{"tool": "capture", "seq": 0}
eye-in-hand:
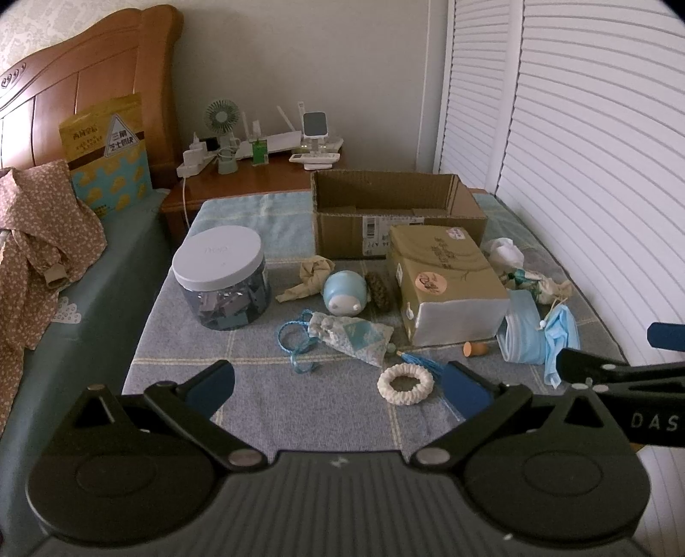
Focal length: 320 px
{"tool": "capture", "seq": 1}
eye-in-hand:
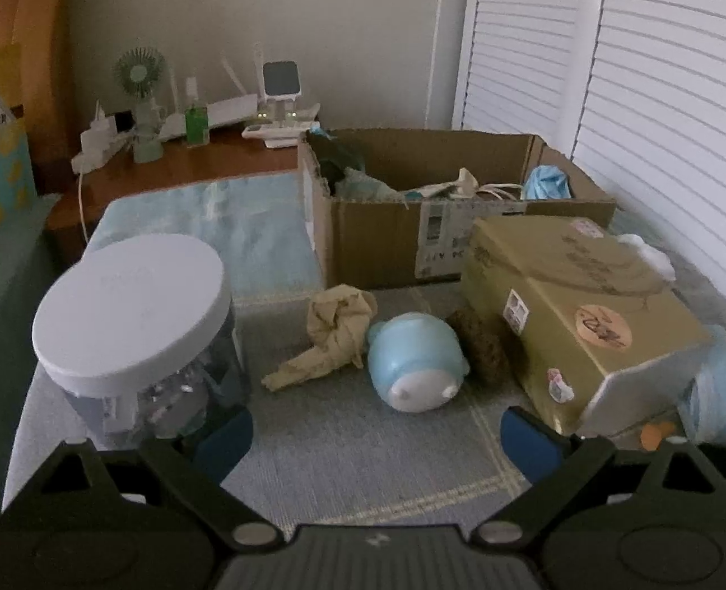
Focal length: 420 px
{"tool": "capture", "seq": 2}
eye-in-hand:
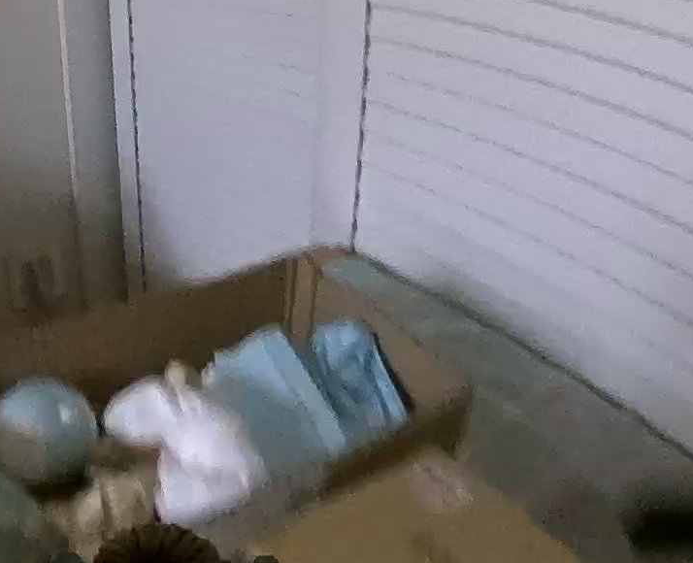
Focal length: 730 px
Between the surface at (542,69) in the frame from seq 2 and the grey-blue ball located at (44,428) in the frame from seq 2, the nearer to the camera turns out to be the grey-blue ball located at (44,428) in the frame from seq 2.
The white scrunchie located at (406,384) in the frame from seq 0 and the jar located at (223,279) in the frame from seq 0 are 19.1cm apart.
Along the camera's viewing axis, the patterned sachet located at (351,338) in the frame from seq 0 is 28.8cm out.
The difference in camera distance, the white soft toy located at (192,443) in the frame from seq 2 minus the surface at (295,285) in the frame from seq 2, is -13.4cm.
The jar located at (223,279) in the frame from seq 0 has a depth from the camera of 28.0cm.
